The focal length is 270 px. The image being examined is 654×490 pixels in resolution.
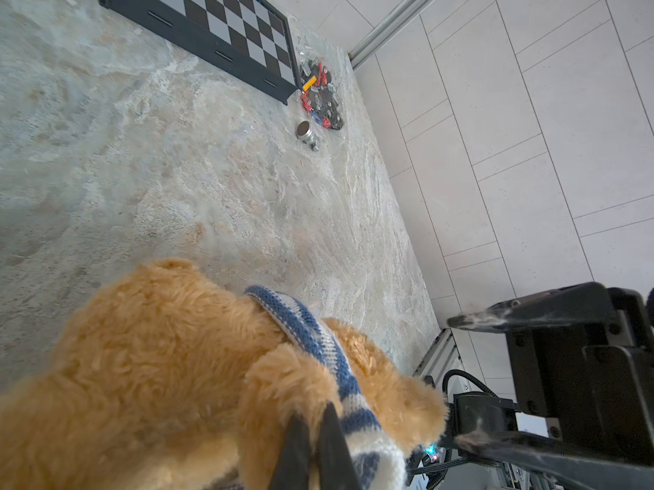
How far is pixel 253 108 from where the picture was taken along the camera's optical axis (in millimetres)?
396

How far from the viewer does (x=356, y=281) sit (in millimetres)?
470

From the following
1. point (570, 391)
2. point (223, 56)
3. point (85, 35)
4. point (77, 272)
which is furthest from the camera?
point (223, 56)

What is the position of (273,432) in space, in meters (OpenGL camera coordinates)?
(-0.017, -0.055, -0.082)

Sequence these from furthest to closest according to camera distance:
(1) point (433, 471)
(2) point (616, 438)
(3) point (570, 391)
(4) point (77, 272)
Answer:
(1) point (433, 471) > (4) point (77, 272) > (3) point (570, 391) > (2) point (616, 438)

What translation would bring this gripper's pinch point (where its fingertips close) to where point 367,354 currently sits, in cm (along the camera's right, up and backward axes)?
(3.1, -0.9, -8.0)

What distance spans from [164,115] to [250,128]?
0.115m

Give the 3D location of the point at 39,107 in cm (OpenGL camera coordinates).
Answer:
(-22.3, 10.1, -20.7)

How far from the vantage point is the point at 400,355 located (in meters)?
0.514

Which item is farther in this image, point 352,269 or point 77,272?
point 352,269

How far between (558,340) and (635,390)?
0.044 meters

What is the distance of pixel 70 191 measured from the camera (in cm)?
20.5

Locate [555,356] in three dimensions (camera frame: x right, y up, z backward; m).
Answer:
(0.148, -0.068, -0.181)

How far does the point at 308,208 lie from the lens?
16.83 inches

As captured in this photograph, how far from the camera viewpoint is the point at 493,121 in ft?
2.103

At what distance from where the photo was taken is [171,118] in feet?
0.957

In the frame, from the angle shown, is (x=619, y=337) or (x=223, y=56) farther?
(x=223, y=56)

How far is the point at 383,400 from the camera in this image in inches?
6.04

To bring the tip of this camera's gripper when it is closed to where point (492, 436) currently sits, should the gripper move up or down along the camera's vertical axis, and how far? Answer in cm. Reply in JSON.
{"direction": "down", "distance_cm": 4.1}

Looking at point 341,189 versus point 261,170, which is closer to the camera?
point 261,170

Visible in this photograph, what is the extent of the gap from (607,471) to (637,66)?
0.681 meters

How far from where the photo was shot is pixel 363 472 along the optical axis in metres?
0.106

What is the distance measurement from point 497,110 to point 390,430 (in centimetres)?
70.0

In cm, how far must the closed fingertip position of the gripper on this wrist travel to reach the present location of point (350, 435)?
2.9

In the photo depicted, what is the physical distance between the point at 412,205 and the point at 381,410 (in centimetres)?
67.1

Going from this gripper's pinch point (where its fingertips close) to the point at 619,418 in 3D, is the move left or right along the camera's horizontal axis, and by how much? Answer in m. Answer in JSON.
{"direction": "right", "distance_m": 0.154}

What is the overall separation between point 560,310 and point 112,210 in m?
0.319
